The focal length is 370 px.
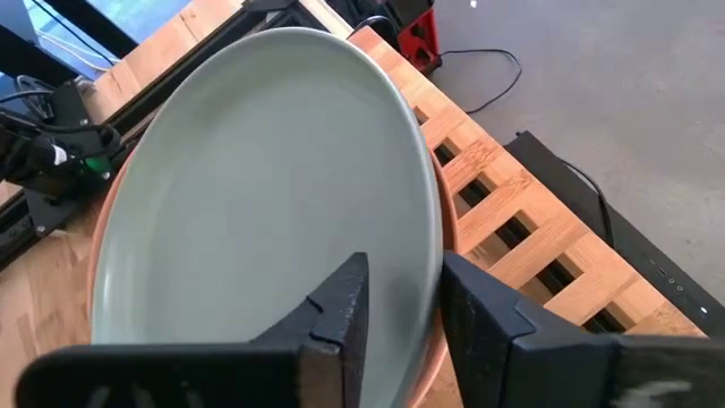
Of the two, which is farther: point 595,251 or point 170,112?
point 170,112

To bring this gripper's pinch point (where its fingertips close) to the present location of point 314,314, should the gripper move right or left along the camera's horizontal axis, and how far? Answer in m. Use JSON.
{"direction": "left", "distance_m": 0.020}

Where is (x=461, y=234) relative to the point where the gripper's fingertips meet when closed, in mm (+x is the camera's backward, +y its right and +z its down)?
(-71, 36, -4)

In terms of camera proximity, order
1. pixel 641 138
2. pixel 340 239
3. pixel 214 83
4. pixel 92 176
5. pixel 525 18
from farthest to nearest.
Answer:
pixel 525 18
pixel 641 138
pixel 92 176
pixel 214 83
pixel 340 239

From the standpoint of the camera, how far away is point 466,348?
82 mm

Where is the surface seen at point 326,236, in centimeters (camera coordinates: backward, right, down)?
(-14.8, -1.6, 1.2)

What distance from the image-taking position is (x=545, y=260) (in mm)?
167

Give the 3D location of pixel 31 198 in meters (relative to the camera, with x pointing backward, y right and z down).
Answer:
(-0.467, -0.432, -0.008)

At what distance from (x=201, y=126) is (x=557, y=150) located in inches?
48.20

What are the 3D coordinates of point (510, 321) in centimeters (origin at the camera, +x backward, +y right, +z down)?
(-6.6, 2.6, 2.1)

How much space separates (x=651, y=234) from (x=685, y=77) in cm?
52.9

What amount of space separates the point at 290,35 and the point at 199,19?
480mm

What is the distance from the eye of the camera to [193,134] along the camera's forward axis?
0.199 metres

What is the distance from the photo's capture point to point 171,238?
199 mm

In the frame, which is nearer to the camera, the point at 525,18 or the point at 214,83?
the point at 214,83

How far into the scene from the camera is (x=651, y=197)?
1071 mm

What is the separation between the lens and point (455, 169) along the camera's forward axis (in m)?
0.192

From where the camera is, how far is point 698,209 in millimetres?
1033

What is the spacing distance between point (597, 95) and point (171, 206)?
4.509 feet

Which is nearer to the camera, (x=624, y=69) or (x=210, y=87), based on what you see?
(x=210, y=87)

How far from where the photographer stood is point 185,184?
20.2cm

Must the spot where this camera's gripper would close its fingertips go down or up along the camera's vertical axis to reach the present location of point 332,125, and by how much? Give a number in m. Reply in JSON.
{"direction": "up", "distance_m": 0.051}

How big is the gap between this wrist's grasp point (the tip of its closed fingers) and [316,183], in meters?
0.062

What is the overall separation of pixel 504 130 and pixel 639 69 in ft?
1.529

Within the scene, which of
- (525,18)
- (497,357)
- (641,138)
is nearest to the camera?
(497,357)

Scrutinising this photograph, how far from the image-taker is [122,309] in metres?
0.188

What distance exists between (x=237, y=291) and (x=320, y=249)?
5.3 centimetres
